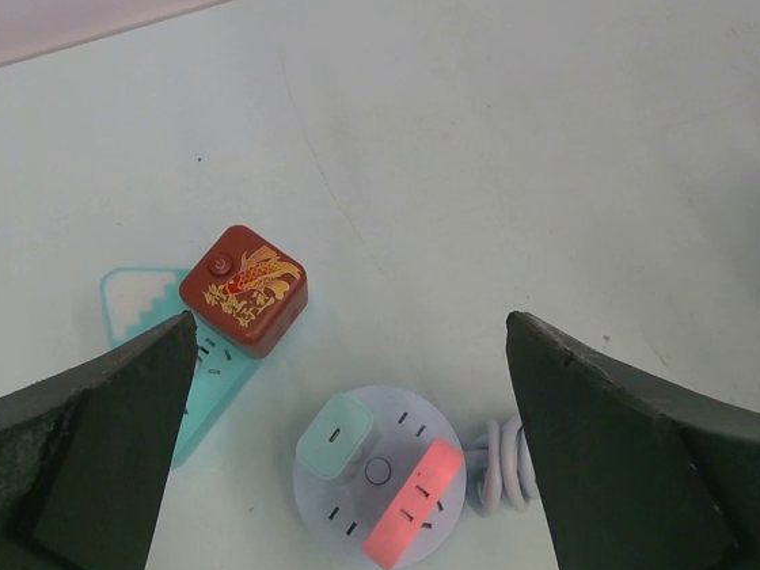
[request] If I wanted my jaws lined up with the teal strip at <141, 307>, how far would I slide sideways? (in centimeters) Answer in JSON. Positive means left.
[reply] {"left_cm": 13.9}
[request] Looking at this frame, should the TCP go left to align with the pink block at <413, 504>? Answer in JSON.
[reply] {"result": false}
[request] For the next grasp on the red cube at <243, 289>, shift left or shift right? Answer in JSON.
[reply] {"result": "left"}
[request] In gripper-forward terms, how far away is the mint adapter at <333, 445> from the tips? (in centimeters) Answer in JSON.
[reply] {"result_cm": 1.9}
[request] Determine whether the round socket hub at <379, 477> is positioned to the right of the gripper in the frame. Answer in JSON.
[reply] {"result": true}
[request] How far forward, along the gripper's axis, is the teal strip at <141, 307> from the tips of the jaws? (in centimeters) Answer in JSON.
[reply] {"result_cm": 11.8}
